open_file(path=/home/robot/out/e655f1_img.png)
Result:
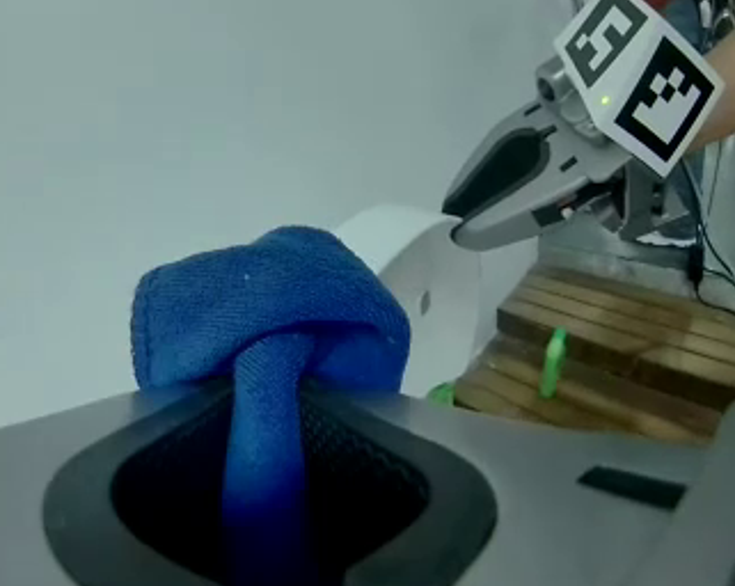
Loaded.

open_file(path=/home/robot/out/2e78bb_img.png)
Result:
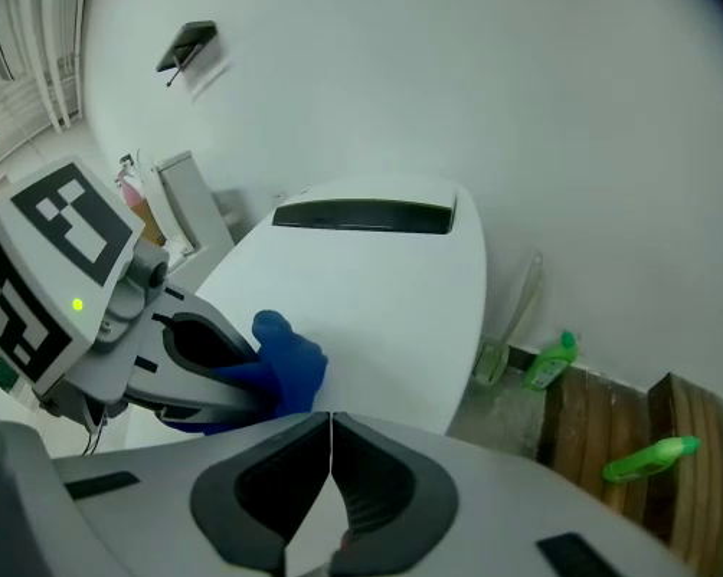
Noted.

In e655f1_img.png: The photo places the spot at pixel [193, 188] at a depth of 440mm.
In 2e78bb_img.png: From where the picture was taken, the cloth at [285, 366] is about 127mm away.
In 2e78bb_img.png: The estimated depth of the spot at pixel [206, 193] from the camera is 625mm.
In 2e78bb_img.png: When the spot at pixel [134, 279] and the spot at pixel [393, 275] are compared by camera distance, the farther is the spot at pixel [393, 275].
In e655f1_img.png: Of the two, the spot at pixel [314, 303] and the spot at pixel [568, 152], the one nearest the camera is the spot at pixel [314, 303].
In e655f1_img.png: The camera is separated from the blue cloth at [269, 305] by 99mm.
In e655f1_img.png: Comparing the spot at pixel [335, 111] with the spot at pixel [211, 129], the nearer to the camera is the spot at pixel [211, 129].
